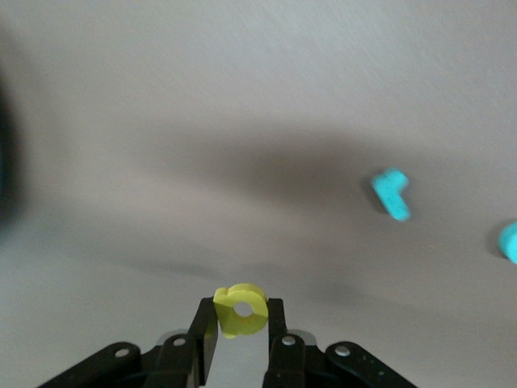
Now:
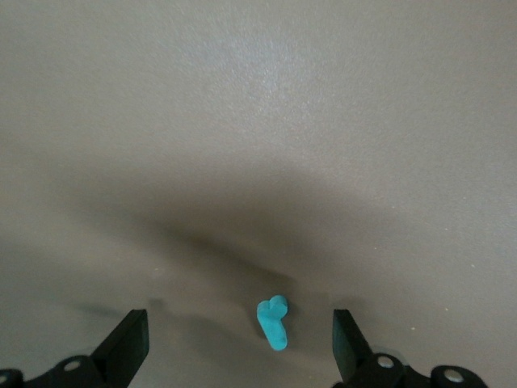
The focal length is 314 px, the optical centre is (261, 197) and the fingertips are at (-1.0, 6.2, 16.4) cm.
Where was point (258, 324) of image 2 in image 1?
[375, 196]
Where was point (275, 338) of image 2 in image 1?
[396, 208]
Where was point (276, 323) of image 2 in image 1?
[395, 195]
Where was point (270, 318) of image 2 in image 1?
[387, 190]
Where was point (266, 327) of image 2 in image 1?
[386, 198]
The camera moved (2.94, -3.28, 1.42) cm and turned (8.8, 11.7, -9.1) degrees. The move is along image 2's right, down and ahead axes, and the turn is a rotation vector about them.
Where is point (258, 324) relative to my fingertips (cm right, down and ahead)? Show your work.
In image 1: (375, 196)
Lens distortion: small
Corrected for the turn = (375, 196) rotated by (-8.8, -11.7, 9.1) degrees = (303, 256)
Parallax in y = 256 - 324 = -68 px
Pixels from centre = 256 - 197 = 59 px
Depth = (focal length * move down - pixels from centre * move ahead) / parallax = (314 * (-3.28) - 59 * 1.42) / (-68) = (-1029.92 - 83.78) / (-68) = -1113.7 / (-68) = 16.4 cm
Right of the camera = (x - centre x) * depth / focal length = (258 - 261) * 16.4 / 314 = -0.2 cm
Down from the camera = (y - centre y) * depth / focal length = (324 - 197) * 16.4 / 314 = 6.6 cm
From the fingertips = (right, down, depth) - fingertips = (-0.2, 6.6, 16.4) - (-1.0, 6.2, 16.4) = (0.8, 0.4, 0.0) cm
Between the fingers? yes
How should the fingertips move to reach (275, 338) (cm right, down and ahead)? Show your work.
In image 1: (396, 208)
Lens distortion: small
Corrected for the turn = (396, 208) rotated by (-8.8, -11.7, 9.1) degrees = (320, 270)
Parallax in y = 270 - 338 = -68 px
Pixels from centre = 270 - 197 = 73 px
Depth = (focal length * move down - pixels from centre * move ahead) / parallax = (314 * (-3.28) - 73 * 1.42) / (-68) = (-1029.92 - 103.66) / (-68) = -1133.58 / (-68) = 16.7 cm
Right of the camera = (x - centre x) * depth / focal length = (275 - 261) * 16.7 / 314 = 0.7 cm
Down from the camera = (y - centre y) * depth / focal length = (338 - 197) * 16.7 / 314 = 7.5 cm
From the fingertips = (right, down, depth) - fingertips = (0.7, 7.5, 16.7) - (-1.0, 6.2, 16.4) = (1.7, 1.3, 0.3) cm
Between the fingers? maybe
